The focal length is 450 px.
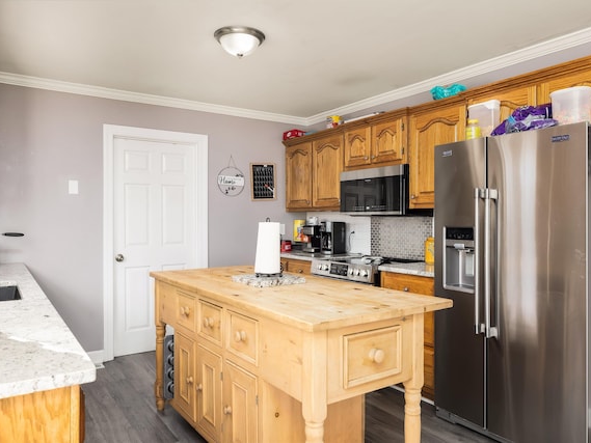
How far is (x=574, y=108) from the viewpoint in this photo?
2370 mm

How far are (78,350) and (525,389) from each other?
223cm

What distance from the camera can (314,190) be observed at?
4.75 m

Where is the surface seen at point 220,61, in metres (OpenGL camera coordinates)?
(-0.56, 1.19, -3.36)

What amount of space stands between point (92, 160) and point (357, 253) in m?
2.64

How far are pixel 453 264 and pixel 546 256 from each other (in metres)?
0.64

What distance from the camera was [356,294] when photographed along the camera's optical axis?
209cm

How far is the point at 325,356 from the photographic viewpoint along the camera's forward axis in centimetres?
155

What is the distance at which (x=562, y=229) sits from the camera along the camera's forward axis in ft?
7.36

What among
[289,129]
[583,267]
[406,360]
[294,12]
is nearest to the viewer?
[406,360]

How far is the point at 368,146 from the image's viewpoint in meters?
4.02

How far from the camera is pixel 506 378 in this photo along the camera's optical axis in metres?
2.49

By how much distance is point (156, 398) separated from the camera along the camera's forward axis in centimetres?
301

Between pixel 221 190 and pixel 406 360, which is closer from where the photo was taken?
pixel 406 360

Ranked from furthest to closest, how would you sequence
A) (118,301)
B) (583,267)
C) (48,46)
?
1. (118,301)
2. (48,46)
3. (583,267)

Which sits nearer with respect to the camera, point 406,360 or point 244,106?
point 406,360

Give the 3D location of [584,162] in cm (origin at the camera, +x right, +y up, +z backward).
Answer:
(141, 29, -216)

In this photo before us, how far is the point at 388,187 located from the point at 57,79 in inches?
114

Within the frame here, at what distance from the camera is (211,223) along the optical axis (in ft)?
15.3

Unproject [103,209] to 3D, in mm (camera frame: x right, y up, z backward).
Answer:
(-1715, 112, -4055)

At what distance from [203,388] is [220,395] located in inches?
8.8

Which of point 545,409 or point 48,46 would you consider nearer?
point 545,409

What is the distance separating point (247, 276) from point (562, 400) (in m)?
1.74
